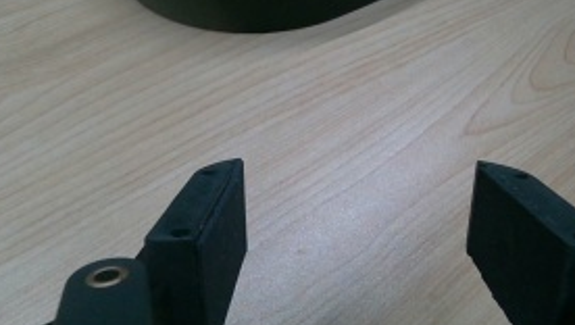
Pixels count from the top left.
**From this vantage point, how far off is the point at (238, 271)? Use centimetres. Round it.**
Approximately 10cm.

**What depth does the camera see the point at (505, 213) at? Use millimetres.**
Approximately 83mm.

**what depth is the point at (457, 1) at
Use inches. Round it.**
Approximately 9in.

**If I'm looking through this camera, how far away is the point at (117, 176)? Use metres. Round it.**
Approximately 0.17m.

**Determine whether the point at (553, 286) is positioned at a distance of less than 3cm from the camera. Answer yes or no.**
No.

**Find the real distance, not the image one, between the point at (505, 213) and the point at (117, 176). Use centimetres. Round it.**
Approximately 13cm.

